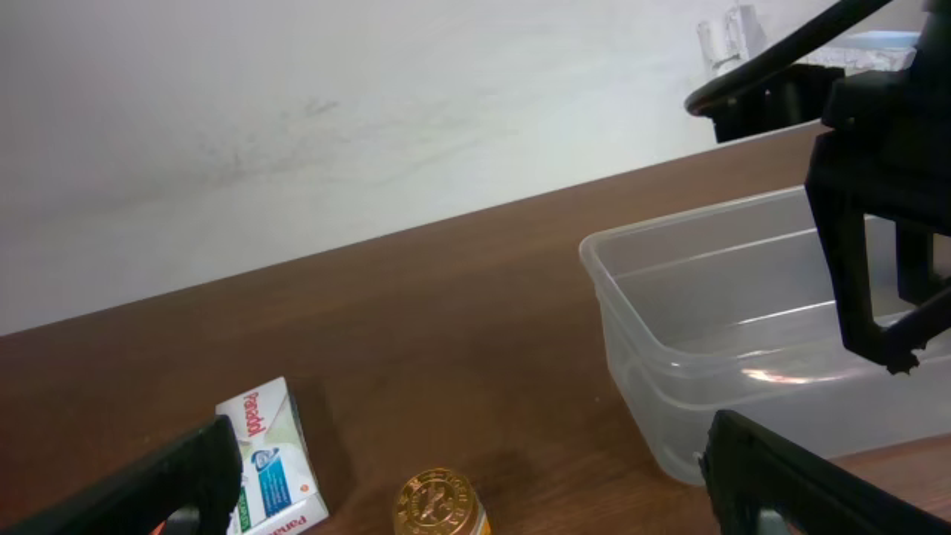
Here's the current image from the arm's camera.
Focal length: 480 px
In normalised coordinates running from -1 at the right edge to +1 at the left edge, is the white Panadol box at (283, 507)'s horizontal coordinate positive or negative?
Positive.

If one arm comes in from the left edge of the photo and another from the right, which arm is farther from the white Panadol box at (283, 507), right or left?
Right.

